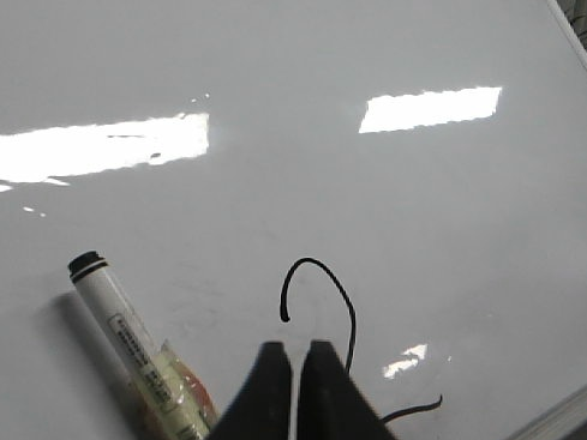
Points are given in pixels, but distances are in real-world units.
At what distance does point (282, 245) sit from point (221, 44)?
0.128 m

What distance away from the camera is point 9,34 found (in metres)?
0.279

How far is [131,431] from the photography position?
0.789 feet

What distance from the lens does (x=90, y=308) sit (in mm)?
239

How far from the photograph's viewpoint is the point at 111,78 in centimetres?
29.9

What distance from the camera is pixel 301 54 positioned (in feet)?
1.273

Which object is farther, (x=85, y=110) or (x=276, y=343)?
(x=85, y=110)

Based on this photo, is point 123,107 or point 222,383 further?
point 123,107

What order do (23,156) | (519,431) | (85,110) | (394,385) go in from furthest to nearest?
(519,431), (394,385), (85,110), (23,156)

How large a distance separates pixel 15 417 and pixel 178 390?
5.9 cm

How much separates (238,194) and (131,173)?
0.187 feet

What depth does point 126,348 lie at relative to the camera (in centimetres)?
23.5

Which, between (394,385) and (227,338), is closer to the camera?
(227,338)

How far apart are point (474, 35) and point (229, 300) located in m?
0.366

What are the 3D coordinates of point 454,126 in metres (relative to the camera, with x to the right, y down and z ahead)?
(0.123, -0.071, 0.451)

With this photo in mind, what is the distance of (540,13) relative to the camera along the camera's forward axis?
61.6 cm

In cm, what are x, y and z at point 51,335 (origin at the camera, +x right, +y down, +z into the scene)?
(-9.7, 4.6, 23.9)

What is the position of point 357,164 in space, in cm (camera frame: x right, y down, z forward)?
(4.0, -3.5, 37.4)

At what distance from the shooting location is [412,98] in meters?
0.436

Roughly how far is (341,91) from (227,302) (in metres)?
0.178

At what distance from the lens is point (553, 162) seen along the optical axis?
1.664 ft

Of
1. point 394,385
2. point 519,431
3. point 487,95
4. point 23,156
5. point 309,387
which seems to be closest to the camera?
point 309,387

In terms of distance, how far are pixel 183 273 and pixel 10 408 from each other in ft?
0.295
